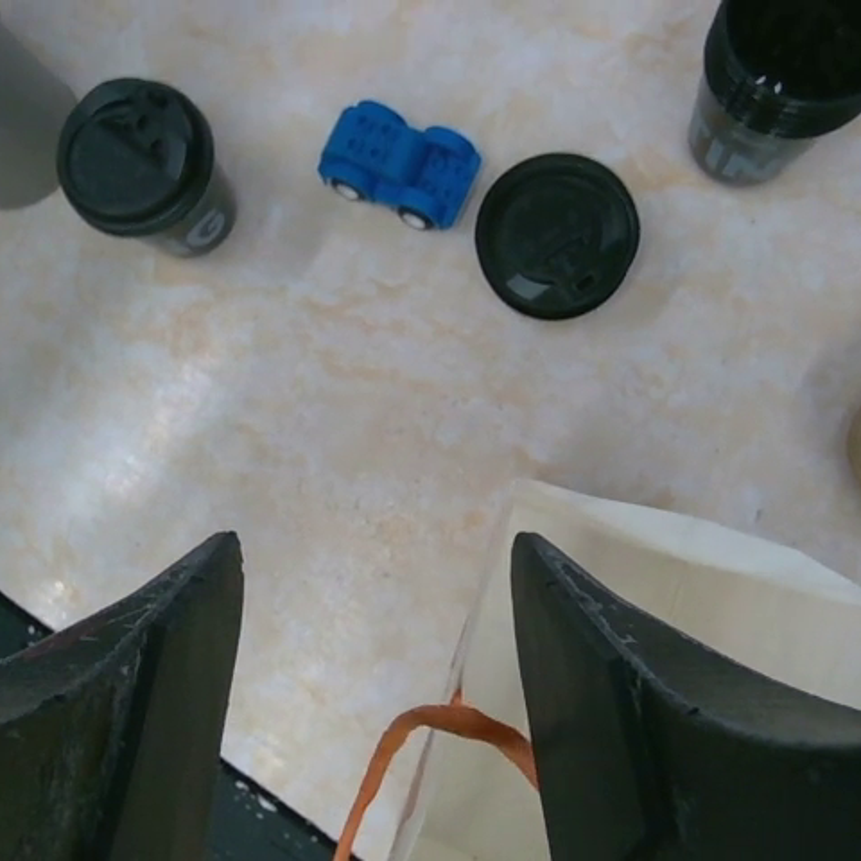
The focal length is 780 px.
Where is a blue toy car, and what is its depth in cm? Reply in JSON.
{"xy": [393, 165], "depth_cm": 47.6}
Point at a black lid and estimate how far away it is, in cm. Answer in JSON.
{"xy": [556, 223], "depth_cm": 45.3}
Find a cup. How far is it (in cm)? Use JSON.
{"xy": [800, 54], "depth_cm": 42.0}
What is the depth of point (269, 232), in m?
0.518
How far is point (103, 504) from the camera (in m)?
0.511
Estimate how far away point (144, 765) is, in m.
0.087
